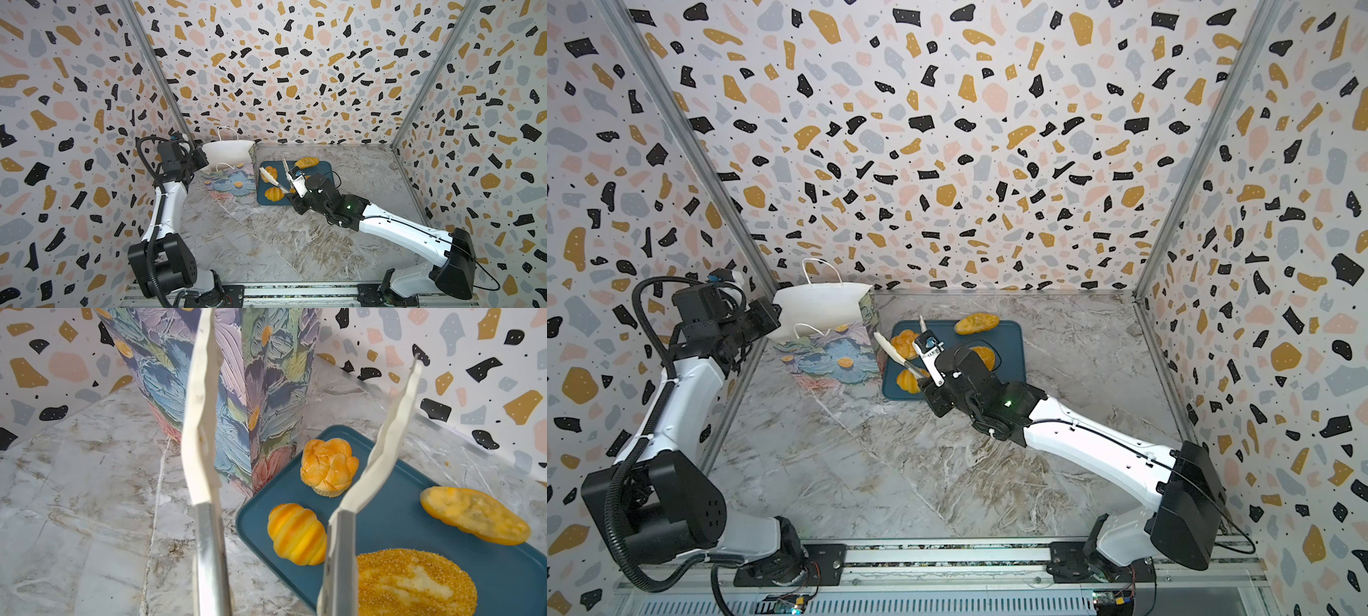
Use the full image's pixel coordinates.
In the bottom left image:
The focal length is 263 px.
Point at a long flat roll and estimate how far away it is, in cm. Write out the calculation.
Location: (474, 514)
Edges: (468, 532), (484, 493)
Size in pixels = sqrt((484 - 468)**2 + (532 - 493)**2) = 42 px
Physical size ~ 5.9 cm
Depth = focal length * physical size / size in pixels = 263 * 5.9 / 42 = 36.9 cm
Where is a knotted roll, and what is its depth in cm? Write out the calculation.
Location: (329, 467)
Edges: (322, 495), (336, 438)
Size in pixels = sqrt((336 - 322)**2 + (495 - 438)**2) = 59 px
Physical size ~ 8.3 cm
Depth = focal length * physical size / size in pixels = 263 * 8.3 / 59 = 37.0 cm
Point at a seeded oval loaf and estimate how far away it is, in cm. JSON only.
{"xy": [416, 596], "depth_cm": 27.2}
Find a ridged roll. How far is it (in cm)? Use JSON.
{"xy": [297, 533], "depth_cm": 32.1}
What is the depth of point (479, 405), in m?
0.462
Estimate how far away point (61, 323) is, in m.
0.455
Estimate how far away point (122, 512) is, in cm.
38.1
